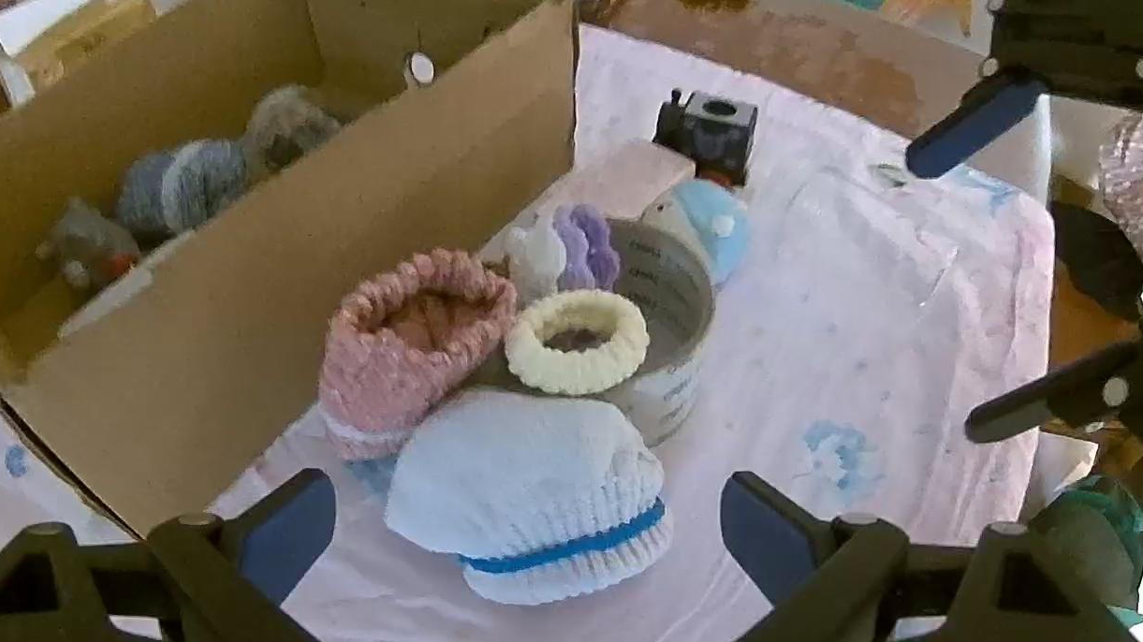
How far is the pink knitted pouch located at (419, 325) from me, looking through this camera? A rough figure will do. 22 cm
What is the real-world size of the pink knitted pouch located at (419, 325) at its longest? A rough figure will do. 7 cm
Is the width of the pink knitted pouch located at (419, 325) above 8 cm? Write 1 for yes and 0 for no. 0
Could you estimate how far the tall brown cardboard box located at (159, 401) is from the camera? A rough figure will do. 21 cm
